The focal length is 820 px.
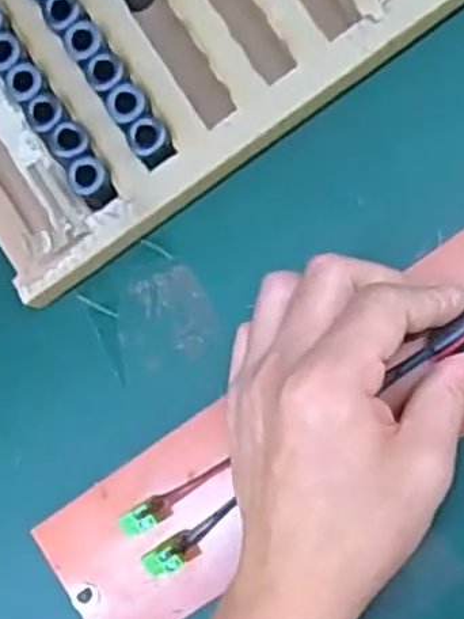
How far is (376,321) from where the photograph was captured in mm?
297

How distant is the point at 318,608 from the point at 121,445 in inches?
5.28

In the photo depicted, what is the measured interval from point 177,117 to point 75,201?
0.189ft

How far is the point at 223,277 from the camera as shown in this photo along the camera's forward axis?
381 millimetres

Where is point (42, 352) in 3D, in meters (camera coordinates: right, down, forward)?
(-0.090, 0.021, 0.391)

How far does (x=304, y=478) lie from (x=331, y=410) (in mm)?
27

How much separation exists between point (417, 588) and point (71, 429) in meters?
0.175

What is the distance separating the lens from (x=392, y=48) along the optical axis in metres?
0.351

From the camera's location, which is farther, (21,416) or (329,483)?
(21,416)

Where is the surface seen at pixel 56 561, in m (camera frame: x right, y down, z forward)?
(-0.080, 0.115, 0.366)

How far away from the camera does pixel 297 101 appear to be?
1.171 feet

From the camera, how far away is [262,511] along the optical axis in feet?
0.987

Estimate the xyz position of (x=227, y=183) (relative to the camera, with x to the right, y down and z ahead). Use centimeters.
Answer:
(-0.2, -5.7, 38.0)

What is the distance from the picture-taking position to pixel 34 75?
0.371 meters

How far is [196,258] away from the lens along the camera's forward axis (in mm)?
383

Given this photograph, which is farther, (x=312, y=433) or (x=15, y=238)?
(x=15, y=238)

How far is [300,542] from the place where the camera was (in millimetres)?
289

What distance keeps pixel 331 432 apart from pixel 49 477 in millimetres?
165

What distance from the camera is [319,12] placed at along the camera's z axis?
0.377 meters

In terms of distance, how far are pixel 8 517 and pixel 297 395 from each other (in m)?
0.180
